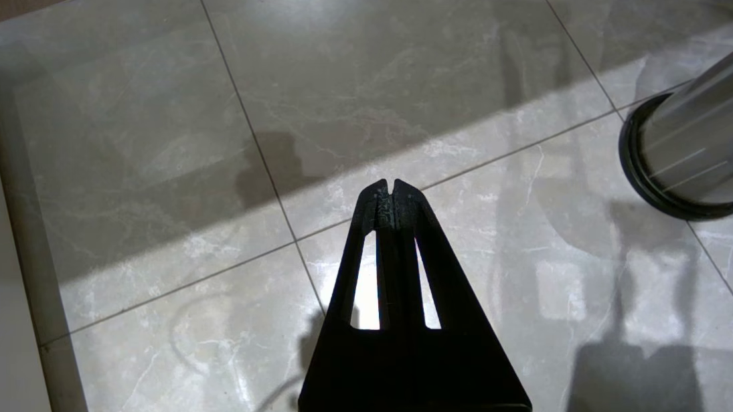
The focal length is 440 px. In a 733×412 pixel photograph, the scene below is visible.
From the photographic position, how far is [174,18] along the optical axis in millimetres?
837

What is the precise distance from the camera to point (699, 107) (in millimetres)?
627

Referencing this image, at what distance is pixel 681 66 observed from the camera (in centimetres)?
83.2

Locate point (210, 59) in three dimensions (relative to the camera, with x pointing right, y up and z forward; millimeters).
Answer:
(-292, 273, 811)

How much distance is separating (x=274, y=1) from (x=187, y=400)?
73.1cm

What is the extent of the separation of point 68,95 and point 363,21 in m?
0.561

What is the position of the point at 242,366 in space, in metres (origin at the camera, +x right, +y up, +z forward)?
(-0.188, -0.243, 0.646)

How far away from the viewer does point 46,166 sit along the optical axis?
73.4cm

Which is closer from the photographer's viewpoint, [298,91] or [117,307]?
[117,307]

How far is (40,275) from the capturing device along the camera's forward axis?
2.229 ft

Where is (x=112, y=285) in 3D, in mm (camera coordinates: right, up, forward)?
(-406, -127, 677)

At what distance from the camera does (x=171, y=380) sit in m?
0.637

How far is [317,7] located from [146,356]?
0.694 metres

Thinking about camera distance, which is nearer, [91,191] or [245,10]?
[91,191]

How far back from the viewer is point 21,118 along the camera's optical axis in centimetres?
76.1

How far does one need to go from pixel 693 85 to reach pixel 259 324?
2.382 ft

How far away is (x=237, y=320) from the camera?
66.5 centimetres

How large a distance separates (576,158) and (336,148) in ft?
1.369

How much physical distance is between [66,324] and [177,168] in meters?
0.300

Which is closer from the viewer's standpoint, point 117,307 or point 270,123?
point 117,307

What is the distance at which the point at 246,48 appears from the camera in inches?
32.32
